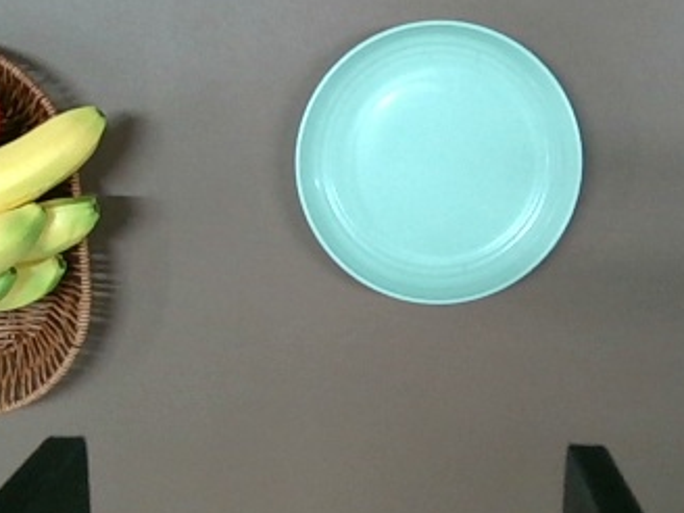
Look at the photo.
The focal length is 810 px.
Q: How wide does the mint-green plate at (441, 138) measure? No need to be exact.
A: Approx. 20 cm
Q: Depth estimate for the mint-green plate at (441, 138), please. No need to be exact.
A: Approx. 58 cm
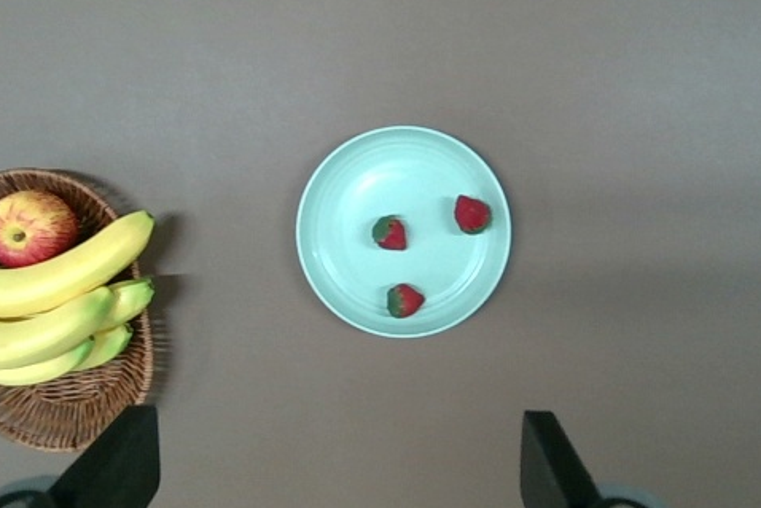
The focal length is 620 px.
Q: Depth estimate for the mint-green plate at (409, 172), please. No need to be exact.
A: Approx. 59 cm
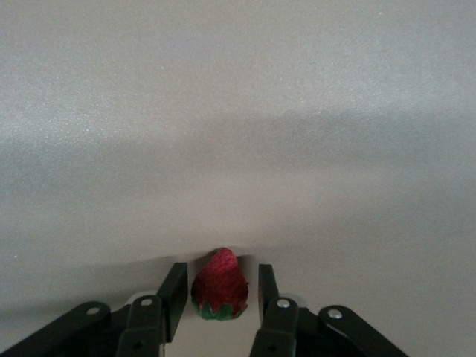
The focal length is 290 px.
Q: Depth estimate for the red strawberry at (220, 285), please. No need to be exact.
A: Approx. 14 cm
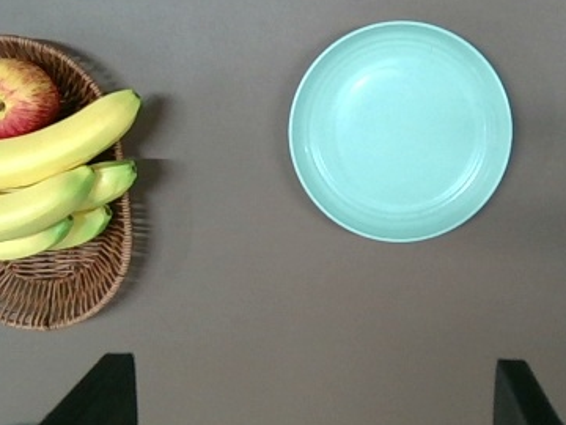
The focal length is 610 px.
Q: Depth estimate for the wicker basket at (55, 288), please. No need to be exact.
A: Approx. 60 cm
